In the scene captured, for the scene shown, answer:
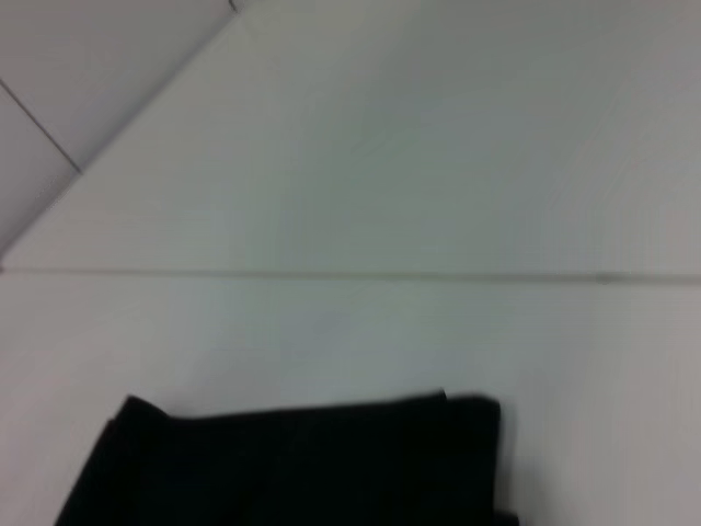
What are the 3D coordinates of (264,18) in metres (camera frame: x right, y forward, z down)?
(-0.139, 1.012, -0.374)

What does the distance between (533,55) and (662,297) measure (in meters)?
0.308

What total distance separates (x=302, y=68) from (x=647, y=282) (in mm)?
553

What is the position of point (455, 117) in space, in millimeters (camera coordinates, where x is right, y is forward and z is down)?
(83, 564, -125)

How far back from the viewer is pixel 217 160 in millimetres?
720

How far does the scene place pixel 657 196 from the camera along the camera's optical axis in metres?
0.396

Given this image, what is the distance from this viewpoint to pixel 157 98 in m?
0.969

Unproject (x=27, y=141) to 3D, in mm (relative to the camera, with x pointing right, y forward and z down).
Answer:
(-419, 855, -157)

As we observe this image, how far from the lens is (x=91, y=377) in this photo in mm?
530

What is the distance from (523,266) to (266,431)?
0.183 metres

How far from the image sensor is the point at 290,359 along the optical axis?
43.7 centimetres

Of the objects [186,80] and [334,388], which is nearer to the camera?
[334,388]

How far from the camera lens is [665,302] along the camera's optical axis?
0.341m

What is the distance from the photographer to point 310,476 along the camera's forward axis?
360 mm

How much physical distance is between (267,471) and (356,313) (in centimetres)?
11.7

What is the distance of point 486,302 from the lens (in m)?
0.394

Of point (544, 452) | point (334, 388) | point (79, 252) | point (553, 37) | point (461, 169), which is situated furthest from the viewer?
point (79, 252)

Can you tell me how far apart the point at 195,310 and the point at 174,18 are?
0.649m

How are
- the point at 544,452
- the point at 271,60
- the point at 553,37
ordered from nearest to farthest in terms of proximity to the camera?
the point at 544,452 < the point at 553,37 < the point at 271,60

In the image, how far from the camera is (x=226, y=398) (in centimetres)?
43.9

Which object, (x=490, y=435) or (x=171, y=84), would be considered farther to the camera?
(x=171, y=84)

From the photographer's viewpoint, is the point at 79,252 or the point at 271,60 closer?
the point at 79,252

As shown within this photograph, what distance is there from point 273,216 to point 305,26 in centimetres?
42.8
